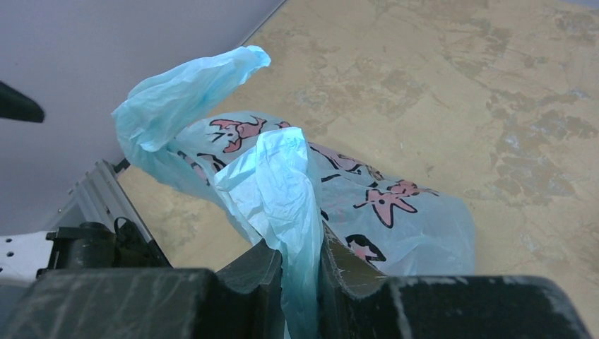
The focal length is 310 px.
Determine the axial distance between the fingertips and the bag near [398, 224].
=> approximately 0.057 m
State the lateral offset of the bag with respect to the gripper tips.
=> right: 0.077 m
